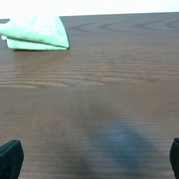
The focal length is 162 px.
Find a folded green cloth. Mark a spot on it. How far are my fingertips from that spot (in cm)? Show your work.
Where the fingertips would meet: at (92, 147), depth ≈ 9.5 cm
Folded green cloth: at (35, 33), depth ≈ 37.8 cm
Ahead = object depth - fingertip depth = 37.8 - 9.5 = 28.3 cm
Right of the fingertips ≈ -13.6 cm
Down from the fingertips ≈ -16.7 cm
Total distance = √(ahead² + right² + down²) = √(28.3² + (-13.6)² + (-16.7)²) = 35.6 cm
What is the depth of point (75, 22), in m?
0.529
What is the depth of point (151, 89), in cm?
31.0
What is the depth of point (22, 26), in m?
0.373
